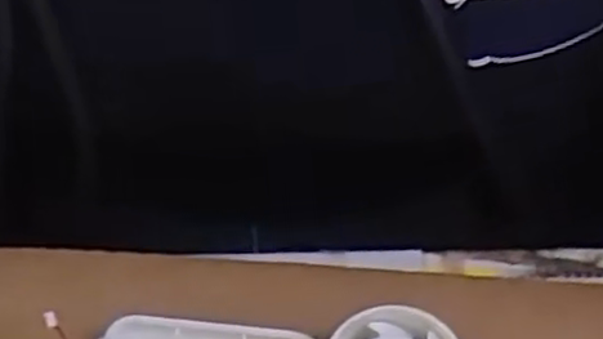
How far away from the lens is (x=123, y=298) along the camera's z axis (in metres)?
0.307

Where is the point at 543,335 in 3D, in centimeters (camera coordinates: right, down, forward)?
(7.8, 5.3, 28.9)

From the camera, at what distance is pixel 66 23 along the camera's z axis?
247 mm

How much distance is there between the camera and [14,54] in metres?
0.256

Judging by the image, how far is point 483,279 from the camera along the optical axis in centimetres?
30.2

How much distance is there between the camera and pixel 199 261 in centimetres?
31.6

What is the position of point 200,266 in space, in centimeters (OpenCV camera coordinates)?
(-3.5, 3.4, 31.5)

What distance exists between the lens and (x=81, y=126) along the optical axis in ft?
0.920

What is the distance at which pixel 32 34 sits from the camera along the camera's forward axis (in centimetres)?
24.9

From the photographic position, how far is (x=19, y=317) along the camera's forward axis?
0.297 m

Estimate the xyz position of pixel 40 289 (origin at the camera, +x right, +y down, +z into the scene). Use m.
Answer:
(-0.088, 0.041, 0.304)

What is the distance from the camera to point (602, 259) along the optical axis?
0.306m
